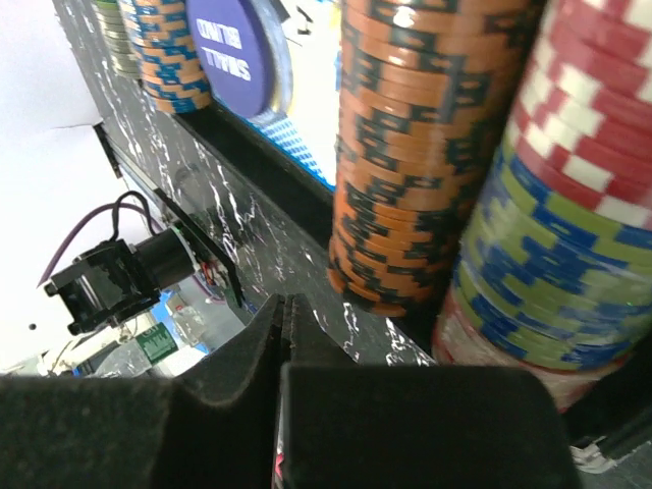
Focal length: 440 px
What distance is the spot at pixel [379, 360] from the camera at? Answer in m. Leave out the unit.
0.265
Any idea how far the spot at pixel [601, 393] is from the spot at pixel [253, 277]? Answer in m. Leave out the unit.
0.321
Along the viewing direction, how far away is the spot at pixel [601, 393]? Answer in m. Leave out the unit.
0.102
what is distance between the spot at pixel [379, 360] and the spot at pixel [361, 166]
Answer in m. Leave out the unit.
0.186
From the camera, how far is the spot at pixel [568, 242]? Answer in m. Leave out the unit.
0.070
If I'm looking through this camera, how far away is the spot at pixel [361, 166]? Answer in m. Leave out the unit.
0.102
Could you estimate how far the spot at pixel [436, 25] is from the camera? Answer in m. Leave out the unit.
0.074
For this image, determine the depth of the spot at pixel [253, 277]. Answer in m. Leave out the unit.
0.396
